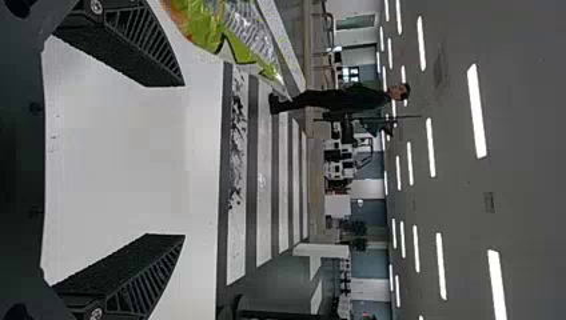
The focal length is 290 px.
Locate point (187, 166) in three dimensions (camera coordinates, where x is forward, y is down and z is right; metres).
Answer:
(0.550, 0.014, -0.190)

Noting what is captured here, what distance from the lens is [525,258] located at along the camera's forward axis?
9.444ft

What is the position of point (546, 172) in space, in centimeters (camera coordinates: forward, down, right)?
(252.0, 12.2, 227.1)

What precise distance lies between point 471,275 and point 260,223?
330.1cm

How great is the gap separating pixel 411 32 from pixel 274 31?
5164 millimetres

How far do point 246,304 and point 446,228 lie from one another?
4.226 metres

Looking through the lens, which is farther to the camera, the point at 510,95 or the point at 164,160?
the point at 510,95

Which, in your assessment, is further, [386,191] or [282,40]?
[386,191]

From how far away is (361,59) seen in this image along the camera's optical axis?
11248 mm

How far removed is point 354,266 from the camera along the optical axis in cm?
1288.3

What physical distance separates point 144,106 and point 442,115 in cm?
583.7

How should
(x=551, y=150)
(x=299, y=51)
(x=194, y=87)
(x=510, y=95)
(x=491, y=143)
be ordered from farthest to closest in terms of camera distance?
(x=299, y=51)
(x=491, y=143)
(x=510, y=95)
(x=551, y=150)
(x=194, y=87)

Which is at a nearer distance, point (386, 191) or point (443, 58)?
point (443, 58)

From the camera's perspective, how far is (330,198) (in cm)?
872.1

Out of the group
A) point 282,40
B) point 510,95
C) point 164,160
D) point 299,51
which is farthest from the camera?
point 299,51

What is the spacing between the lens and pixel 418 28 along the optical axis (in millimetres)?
6862

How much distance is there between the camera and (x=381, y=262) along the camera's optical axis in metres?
12.622

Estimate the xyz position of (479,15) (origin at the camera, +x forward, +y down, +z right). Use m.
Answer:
(3.686, -1.845, 2.468)

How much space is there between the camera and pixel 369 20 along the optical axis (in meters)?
10.703

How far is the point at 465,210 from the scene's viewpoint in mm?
4410

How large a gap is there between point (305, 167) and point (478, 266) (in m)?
3.460

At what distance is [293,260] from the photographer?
15.706 ft

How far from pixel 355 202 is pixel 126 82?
43.787ft
